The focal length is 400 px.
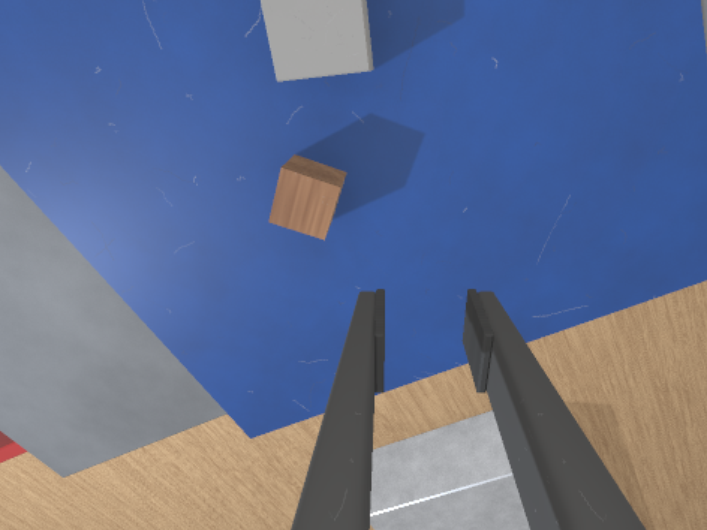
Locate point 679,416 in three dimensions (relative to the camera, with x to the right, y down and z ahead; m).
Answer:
(1.085, 0.505, 1.238)

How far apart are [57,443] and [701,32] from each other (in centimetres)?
51.5

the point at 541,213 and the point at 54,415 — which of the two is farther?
the point at 54,415

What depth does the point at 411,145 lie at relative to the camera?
211mm

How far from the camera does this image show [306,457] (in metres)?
1.471

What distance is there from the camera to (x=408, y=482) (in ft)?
4.054

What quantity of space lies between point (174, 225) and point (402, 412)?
1.232 meters

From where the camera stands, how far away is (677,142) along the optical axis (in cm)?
19.6

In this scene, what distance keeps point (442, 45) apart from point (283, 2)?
0.076 m

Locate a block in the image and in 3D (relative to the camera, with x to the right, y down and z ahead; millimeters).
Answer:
[318, 35], at (-14, -95, 165)

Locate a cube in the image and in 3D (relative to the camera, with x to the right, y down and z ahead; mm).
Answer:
(306, 196), at (-23, -34, 199)

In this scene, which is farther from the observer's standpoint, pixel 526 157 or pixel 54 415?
pixel 54 415

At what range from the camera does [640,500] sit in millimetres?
1444

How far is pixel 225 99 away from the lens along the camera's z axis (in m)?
0.210

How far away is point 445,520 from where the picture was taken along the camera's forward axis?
3.938 ft

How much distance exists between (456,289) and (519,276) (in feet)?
0.130

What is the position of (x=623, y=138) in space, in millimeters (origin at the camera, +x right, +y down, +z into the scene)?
(143, -67, 198)

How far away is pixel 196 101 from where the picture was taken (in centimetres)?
21.2
